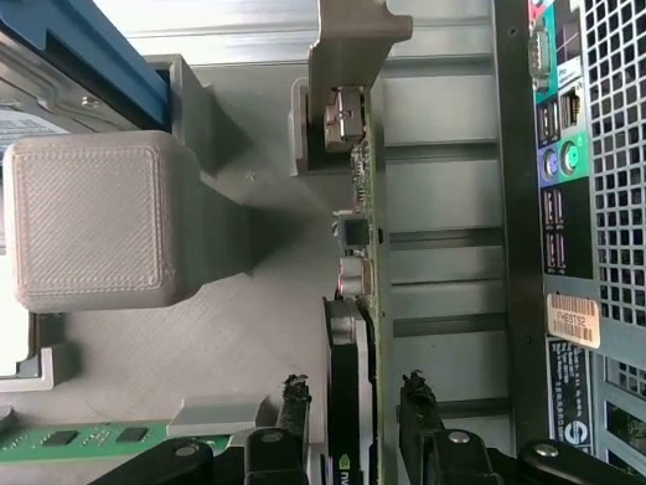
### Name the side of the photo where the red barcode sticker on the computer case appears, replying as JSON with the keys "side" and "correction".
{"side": "right", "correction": "The barcode sticker is pale cream or peach, not red."}

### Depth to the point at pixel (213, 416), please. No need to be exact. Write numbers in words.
two hundred one millimetres

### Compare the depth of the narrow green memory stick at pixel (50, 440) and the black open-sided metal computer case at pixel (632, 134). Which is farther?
the narrow green memory stick

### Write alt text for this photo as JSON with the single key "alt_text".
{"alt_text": "View from above of a robot gripper near an upright circuit card on a grey surface, with a computer case's ports and mesh on the right."}

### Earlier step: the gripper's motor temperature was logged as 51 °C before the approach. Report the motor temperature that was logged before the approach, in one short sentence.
The motor temperature was logged as 51 °C.

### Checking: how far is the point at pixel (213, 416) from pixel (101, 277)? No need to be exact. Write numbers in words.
one hundred forty-two millimetres

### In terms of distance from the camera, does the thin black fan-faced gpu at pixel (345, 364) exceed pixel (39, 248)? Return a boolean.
true

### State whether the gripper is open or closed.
Open, with its fingers apart.

